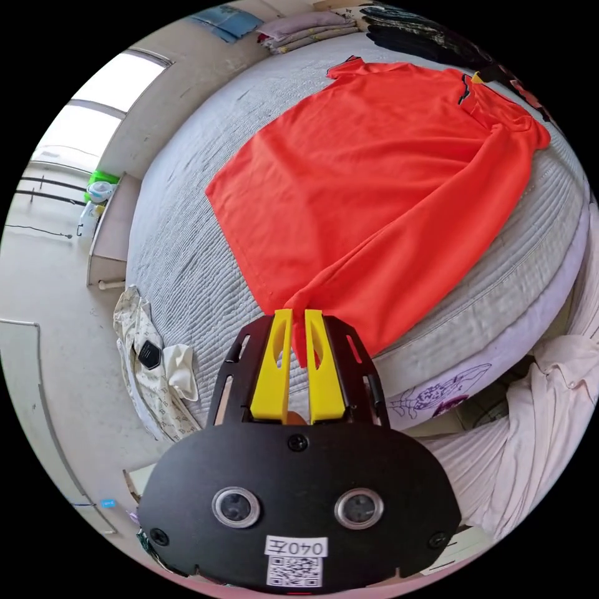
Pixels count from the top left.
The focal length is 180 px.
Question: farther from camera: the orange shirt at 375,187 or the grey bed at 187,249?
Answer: grey bed

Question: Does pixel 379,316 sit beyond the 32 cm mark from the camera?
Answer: No

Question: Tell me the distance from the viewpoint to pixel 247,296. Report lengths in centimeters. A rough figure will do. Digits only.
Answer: 21

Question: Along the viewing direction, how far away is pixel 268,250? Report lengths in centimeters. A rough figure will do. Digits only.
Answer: 20

